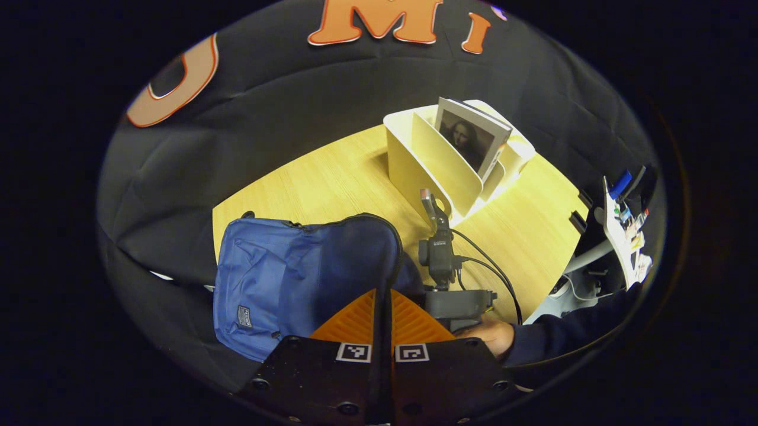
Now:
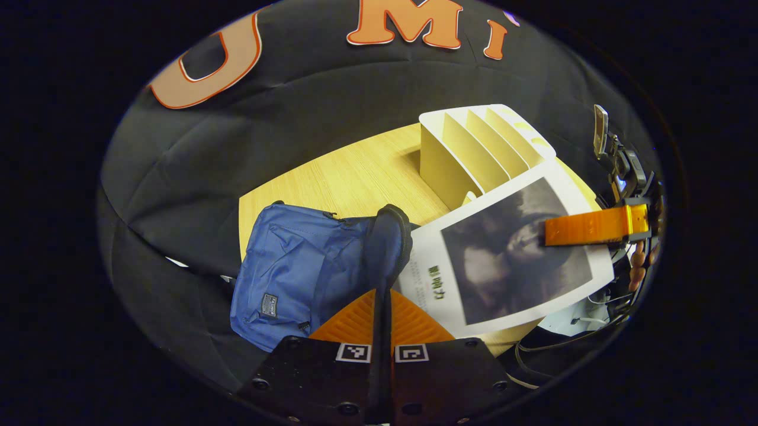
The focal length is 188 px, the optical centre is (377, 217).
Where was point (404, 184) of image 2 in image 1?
[372, 188]
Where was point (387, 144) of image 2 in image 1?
[357, 146]
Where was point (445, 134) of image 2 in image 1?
[414, 134]
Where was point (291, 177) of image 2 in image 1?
[260, 185]
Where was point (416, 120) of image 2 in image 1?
[381, 122]
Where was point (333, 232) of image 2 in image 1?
[294, 240]
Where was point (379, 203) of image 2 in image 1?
[345, 209]
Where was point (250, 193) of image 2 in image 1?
[222, 203]
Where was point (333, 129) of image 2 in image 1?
[299, 134]
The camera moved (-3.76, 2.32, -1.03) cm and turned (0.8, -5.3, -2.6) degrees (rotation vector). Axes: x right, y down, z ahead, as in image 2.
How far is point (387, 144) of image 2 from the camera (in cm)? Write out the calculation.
Match in image 1: (357, 146)
Lens distortion: too large to triangulate
Depth by eye: about 57.8 cm
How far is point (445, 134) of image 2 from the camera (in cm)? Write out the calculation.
Match in image 1: (414, 134)
Lens distortion: too large to triangulate
Depth by eye: about 39.6 cm
